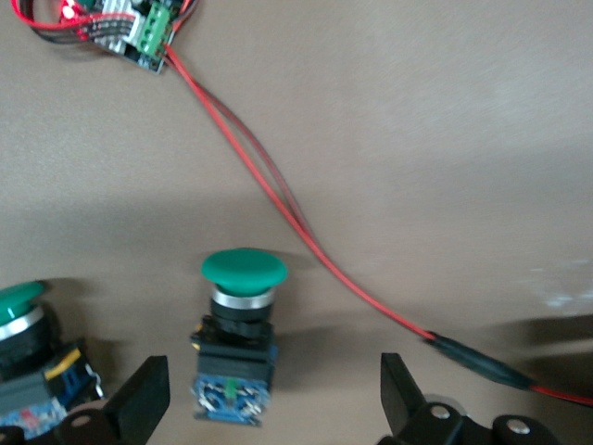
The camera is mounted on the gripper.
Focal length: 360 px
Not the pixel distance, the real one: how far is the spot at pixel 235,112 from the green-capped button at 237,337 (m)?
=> Approximately 0.105 meters.
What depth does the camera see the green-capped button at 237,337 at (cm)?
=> Approximately 16.2 centimeters.
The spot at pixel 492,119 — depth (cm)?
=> Approximately 17.0 centimeters.
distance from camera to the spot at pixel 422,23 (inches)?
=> Approximately 6.4 inches.
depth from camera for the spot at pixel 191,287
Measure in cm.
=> Approximately 18.6 centimeters.
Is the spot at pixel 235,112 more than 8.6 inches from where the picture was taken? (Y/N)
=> N.
